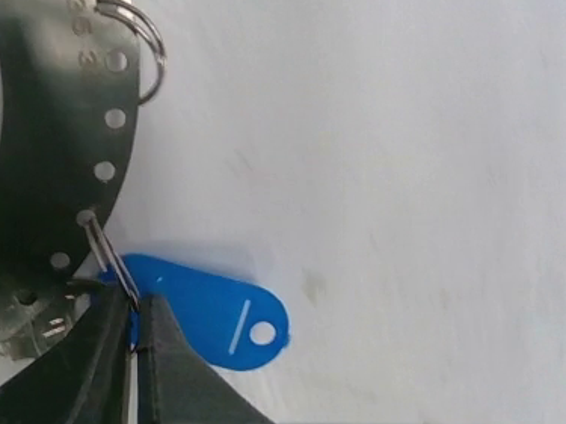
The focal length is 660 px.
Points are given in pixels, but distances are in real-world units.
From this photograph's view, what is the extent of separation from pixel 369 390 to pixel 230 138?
3.66 inches

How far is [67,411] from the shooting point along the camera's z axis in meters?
0.07

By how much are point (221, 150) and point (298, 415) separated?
86mm

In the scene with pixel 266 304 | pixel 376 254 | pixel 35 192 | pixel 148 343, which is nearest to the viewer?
pixel 148 343

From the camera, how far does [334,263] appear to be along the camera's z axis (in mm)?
178

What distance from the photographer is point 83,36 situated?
0.12m

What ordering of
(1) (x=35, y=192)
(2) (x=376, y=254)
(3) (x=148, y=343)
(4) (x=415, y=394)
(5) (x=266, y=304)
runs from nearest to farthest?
1. (3) (x=148, y=343)
2. (1) (x=35, y=192)
3. (5) (x=266, y=304)
4. (2) (x=376, y=254)
5. (4) (x=415, y=394)

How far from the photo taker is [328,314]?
7.25 inches

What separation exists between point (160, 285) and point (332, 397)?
0.240 ft

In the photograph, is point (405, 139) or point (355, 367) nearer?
point (405, 139)

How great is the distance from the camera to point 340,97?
16.1cm

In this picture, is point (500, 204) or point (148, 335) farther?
point (500, 204)

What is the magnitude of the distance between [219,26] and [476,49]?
0.221 ft

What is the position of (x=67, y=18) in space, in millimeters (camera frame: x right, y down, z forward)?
(-42, -38, 122)

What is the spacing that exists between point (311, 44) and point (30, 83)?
0.06 m

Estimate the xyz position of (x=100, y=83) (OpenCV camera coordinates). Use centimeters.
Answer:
(-3.7, -2.6, 12.9)

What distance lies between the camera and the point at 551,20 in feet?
0.59

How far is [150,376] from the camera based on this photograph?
90 millimetres

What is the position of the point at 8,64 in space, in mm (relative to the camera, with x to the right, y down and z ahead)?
(-54, -29, 121)

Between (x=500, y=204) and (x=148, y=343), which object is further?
(x=500, y=204)

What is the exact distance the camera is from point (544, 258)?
0.21 metres

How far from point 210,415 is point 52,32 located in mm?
83

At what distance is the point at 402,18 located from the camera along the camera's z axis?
16.1 cm
